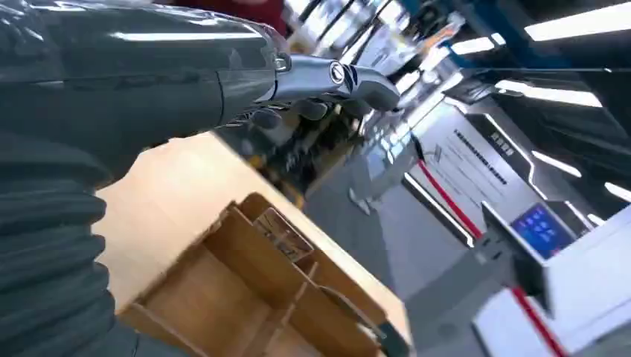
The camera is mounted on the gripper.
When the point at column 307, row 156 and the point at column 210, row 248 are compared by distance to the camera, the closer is the point at column 210, row 248.
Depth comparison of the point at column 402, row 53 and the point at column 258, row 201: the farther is the point at column 402, row 53.
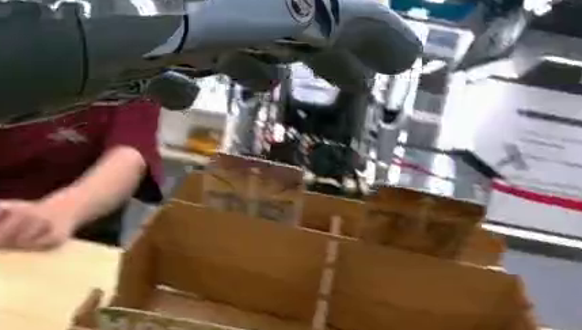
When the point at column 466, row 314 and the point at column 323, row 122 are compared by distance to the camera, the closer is the point at column 466, row 314.
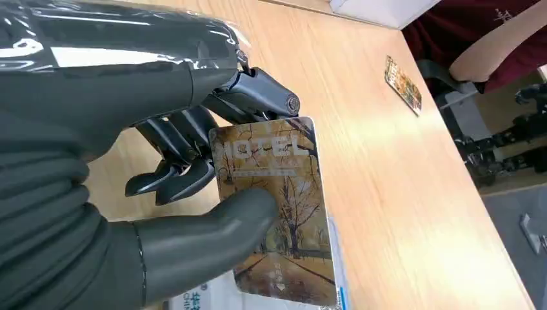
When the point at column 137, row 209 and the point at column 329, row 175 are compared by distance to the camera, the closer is the point at column 137, row 209.
